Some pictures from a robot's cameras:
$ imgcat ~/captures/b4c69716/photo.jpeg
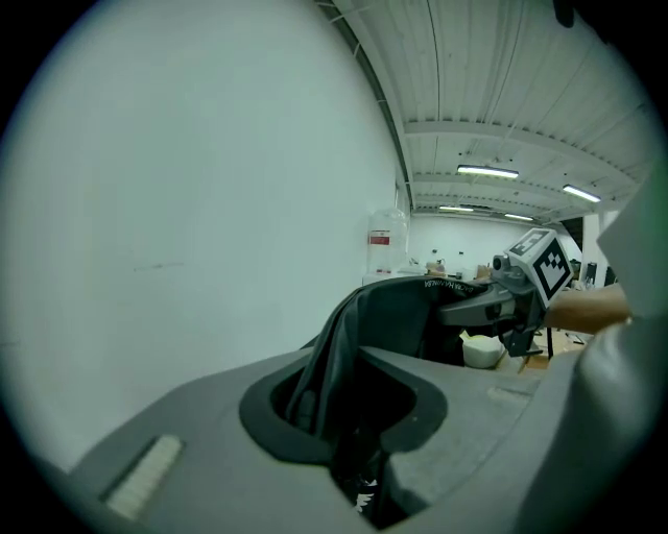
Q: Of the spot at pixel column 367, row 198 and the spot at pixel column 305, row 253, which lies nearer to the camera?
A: The spot at pixel column 305, row 253
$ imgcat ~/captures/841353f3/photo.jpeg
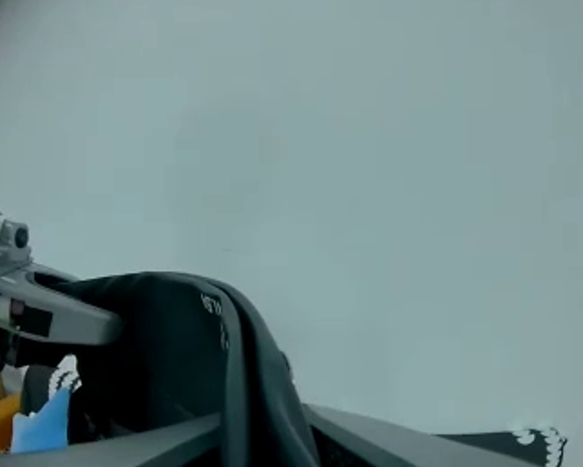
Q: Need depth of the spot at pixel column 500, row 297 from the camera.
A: 40.7 centimeters
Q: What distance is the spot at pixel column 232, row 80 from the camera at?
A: 53.2 centimeters
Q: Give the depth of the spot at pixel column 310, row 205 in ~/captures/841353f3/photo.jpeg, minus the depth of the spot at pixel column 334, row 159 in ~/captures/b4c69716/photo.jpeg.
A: -16.4 centimeters
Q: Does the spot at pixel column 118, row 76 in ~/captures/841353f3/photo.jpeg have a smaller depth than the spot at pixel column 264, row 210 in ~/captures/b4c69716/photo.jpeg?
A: No
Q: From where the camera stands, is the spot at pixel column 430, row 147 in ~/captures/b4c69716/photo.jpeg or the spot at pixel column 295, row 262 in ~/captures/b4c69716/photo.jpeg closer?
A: The spot at pixel column 295, row 262 in ~/captures/b4c69716/photo.jpeg
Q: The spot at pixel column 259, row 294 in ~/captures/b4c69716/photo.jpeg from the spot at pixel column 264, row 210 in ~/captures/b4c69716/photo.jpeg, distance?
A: 23.0 centimeters
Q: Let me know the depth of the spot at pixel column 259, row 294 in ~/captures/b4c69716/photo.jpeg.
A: 40.4 centimeters
